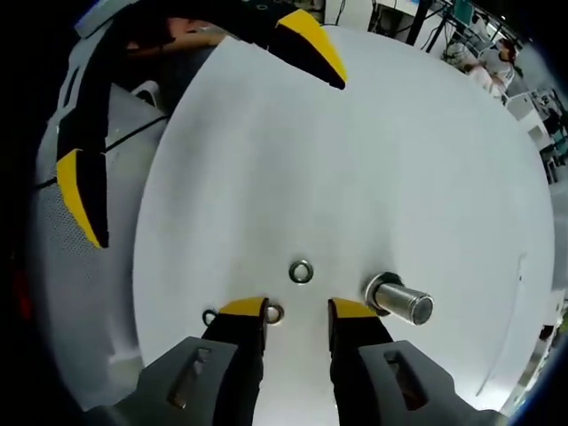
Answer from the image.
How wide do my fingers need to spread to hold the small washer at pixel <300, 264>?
roughly 0.7 inches

